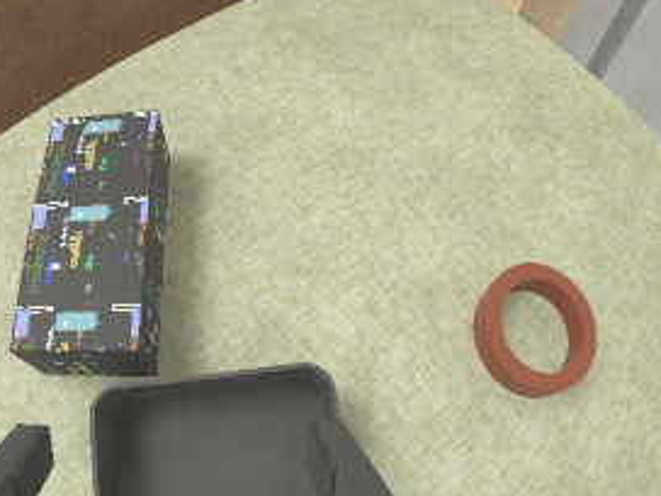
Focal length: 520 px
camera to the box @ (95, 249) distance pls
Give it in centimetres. 32.4 centimetres.
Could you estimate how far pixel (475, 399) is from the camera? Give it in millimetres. 376 millimetres.
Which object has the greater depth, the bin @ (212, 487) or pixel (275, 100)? Pixel (275, 100).
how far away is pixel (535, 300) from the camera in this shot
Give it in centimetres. 42.2 centimetres.
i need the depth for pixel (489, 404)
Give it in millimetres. 375 millimetres.
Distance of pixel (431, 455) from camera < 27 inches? Yes.
